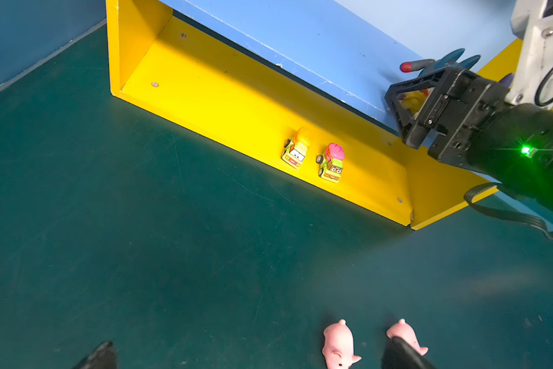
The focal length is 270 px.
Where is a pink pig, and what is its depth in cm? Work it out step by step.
Position in the image: (338, 337)
Opposite edges: (323, 354), (353, 343)
Span in the image = sqrt((353 - 323)^2 + (354 - 343)^2) = 32 px
True span: about 3.3 cm
Distance from the camera = focal length * true span / span in the image = 270 * 3.3 / 32 = 27.8 cm
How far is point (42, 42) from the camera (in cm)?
33.7
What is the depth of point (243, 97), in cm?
40.7
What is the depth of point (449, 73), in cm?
20.6
